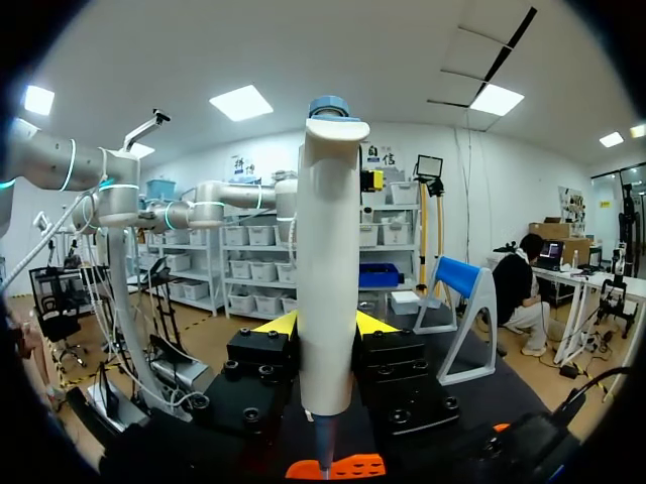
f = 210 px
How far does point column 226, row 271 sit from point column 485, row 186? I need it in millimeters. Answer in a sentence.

The Euclidean distance from point column 485, row 186 to point column 226, row 271 measures 3907 millimeters.

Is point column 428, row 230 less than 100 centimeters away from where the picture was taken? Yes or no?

No.

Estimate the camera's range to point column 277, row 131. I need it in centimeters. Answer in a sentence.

The depth of point column 277, row 131 is 288.0 centimeters.

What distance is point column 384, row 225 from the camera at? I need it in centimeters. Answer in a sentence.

The depth of point column 384, row 225 is 210.0 centimeters.

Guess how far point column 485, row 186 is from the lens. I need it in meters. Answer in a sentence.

Point column 485, row 186 lies at roughly 2.384 meters from the camera.

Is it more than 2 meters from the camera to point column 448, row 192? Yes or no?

Yes.

